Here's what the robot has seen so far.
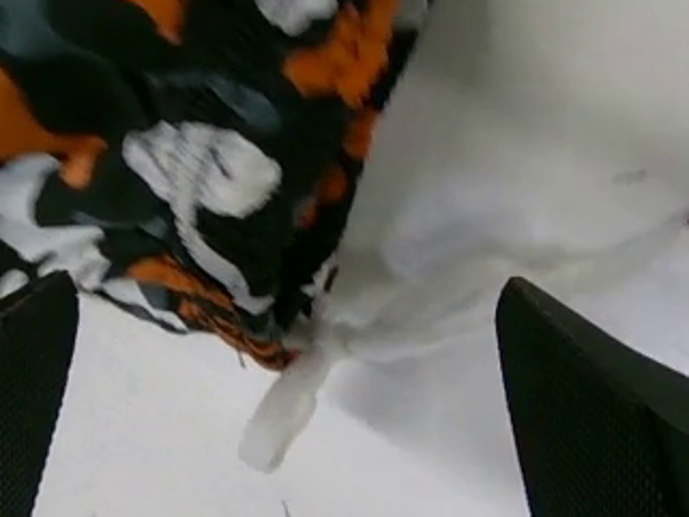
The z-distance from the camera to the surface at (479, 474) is twenty-one centimetres.
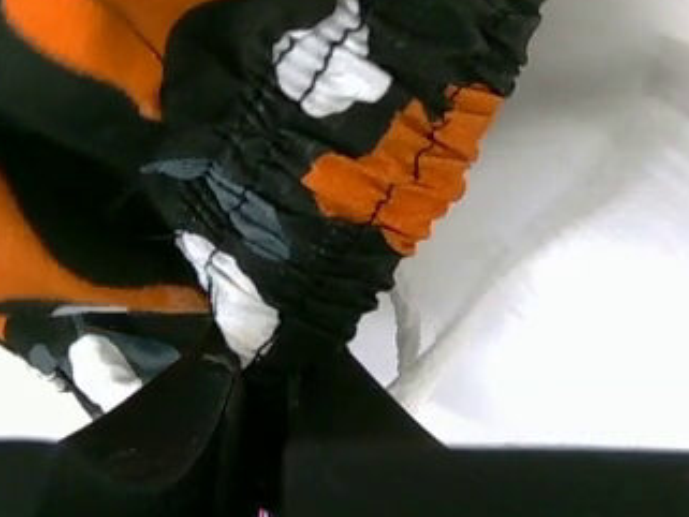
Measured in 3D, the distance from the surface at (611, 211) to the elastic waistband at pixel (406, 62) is eight centimetres.
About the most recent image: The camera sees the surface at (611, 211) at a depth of seventeen centimetres.
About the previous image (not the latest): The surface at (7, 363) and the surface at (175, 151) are five centimetres apart.
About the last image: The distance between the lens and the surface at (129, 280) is eleven centimetres.
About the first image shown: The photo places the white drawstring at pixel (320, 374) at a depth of twenty-two centimetres.
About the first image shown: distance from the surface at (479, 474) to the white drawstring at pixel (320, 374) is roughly five centimetres
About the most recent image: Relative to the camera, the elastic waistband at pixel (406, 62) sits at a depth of ten centimetres.
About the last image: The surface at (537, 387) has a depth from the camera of nineteen centimetres.
